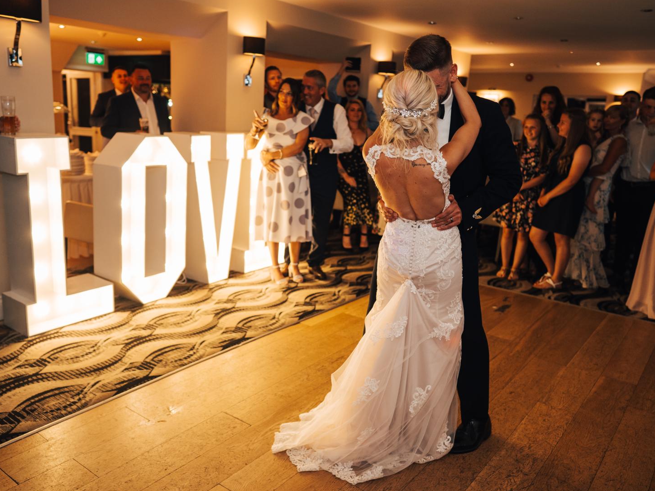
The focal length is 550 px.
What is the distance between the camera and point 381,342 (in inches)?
88.5

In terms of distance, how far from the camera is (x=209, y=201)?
4.55 meters

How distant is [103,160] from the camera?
13.4ft

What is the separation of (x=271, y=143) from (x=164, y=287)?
145cm

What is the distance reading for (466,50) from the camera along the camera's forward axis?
36.4 feet

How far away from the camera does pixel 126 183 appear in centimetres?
390

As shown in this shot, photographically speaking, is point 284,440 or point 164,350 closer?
point 284,440

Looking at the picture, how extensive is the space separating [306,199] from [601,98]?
15637 mm

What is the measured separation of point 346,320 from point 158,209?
168cm

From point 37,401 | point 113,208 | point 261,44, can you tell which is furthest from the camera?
point 261,44

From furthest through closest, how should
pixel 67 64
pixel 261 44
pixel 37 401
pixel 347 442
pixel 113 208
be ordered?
pixel 67 64 → pixel 261 44 → pixel 113 208 → pixel 37 401 → pixel 347 442

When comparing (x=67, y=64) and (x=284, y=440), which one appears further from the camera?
(x=67, y=64)

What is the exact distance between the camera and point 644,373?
351cm

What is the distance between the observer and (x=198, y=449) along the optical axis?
243 cm

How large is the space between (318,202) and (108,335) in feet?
7.42

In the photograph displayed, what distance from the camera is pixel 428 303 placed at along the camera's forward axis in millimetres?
2284

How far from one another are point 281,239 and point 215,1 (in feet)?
9.09

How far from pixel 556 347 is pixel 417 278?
2.05m

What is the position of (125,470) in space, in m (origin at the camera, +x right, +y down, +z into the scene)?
(-0.83, 0.93, 2.27)

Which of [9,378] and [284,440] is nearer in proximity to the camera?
[284,440]

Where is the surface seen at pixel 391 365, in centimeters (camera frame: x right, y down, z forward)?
(26, 48, 224)

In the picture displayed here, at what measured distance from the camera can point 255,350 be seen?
3.48 meters

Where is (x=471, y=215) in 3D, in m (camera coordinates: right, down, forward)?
(0.59, -0.12, 2.28)
